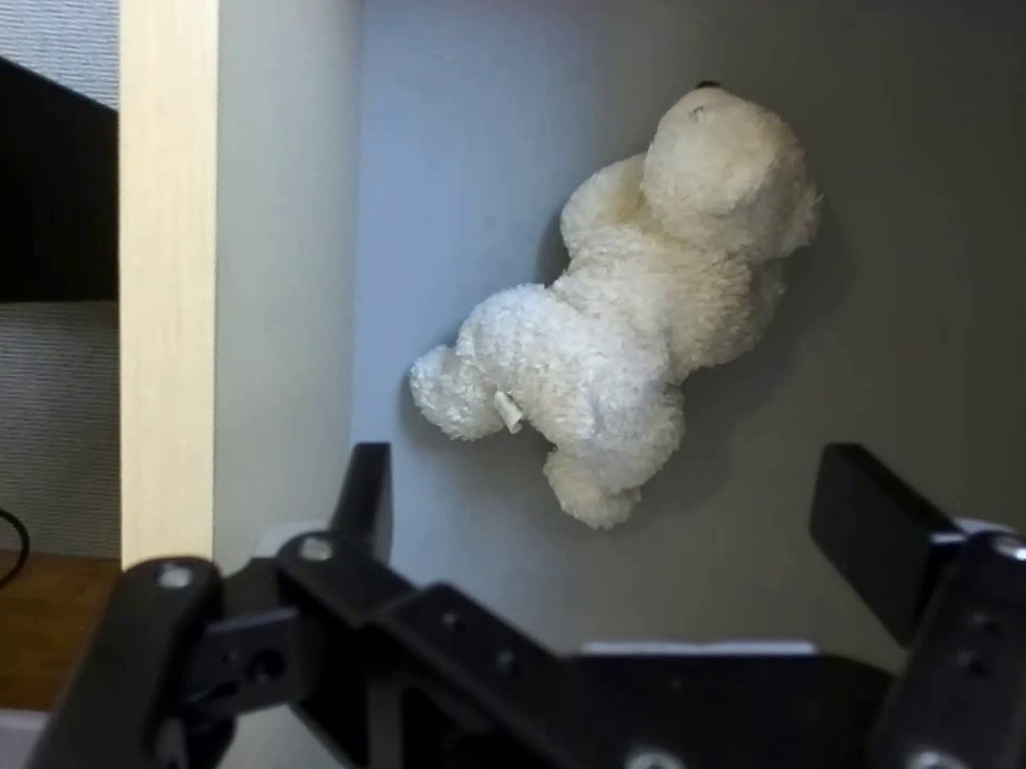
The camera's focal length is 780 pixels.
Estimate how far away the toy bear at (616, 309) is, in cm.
29.6
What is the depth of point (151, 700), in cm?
8.5
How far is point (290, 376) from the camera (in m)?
0.289
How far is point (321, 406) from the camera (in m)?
0.339
